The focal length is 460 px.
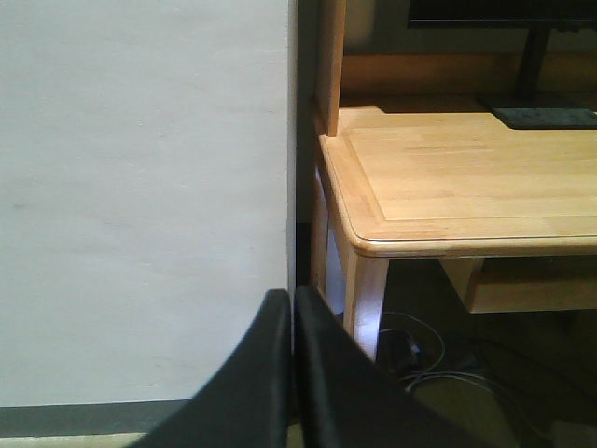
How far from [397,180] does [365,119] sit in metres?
0.237

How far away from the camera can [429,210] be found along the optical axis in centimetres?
54.2

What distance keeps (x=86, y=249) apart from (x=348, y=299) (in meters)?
0.495

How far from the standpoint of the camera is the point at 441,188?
0.591m

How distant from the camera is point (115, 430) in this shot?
1.057 m

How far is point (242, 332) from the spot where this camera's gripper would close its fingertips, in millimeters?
850

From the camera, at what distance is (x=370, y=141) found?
72.5cm

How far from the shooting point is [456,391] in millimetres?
1214

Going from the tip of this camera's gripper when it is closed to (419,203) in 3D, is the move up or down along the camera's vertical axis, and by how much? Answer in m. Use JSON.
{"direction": "up", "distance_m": 0.030}

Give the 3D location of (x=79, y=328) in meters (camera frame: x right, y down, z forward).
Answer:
(-0.404, 0.241, 0.901)

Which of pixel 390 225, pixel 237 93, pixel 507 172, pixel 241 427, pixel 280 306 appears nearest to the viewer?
pixel 241 427

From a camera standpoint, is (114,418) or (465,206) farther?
(114,418)

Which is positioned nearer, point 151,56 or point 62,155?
point 151,56

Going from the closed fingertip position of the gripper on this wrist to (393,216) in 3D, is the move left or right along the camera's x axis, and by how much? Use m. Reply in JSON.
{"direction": "right", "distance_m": 0.120}

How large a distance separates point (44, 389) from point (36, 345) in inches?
5.08

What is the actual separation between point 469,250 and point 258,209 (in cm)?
38.9

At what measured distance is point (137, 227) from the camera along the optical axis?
797 millimetres

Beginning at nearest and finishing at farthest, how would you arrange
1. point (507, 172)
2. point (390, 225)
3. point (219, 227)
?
1. point (390, 225)
2. point (507, 172)
3. point (219, 227)

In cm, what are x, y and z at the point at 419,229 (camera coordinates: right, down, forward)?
(14.4, 2.8, 50.8)

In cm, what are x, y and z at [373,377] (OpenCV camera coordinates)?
(1.4, 2.9, 7.7)

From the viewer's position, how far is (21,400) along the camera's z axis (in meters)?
0.994

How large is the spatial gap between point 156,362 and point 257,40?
67.6 centimetres

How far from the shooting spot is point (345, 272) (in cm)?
56.1

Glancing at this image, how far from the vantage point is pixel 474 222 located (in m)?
0.519

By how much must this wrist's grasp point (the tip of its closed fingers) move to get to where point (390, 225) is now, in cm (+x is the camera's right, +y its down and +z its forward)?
(11.4, -0.6, 39.5)

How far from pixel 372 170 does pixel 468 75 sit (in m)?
0.427

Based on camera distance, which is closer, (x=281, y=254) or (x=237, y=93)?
(x=237, y=93)
